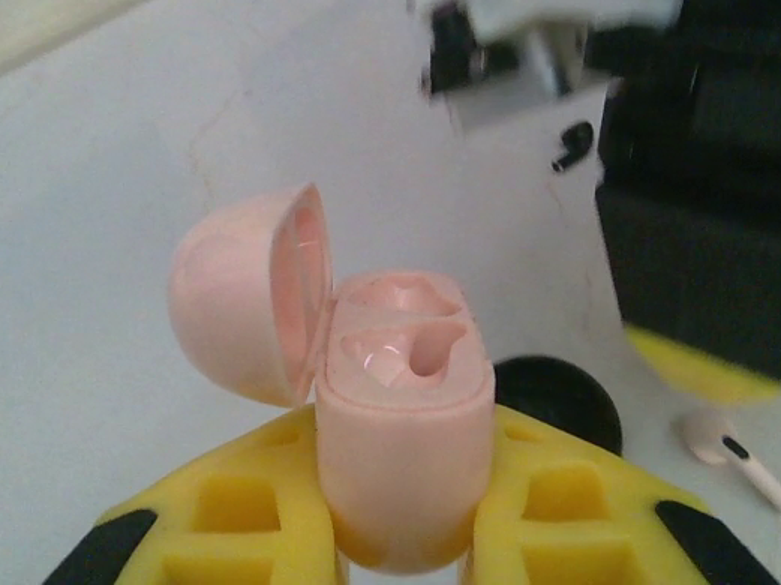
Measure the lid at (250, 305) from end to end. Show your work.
Real size ≈ 2.4 cm
Endpoints: (250, 201), (250, 396)
Size in pixels = 396 − 201 = 195 px
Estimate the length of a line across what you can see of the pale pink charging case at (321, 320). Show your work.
Real size ≈ 4.5 cm
Endpoints: (232, 207), (473, 512)
Size in pixels = √((473 − 232)² + (512 − 207)²) = 389 px
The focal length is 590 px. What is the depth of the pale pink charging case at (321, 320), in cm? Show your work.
Depth = focal length × real size / size in pixels = 590 × 4.5 / 389 = 6.8 cm
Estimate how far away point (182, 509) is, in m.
0.063
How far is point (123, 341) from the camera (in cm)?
24.5
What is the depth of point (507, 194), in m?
0.278
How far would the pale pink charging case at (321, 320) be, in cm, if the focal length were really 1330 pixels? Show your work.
Depth = focal length × real size / size in pixels = 1330 × 4.5 / 389 = 15.4 cm
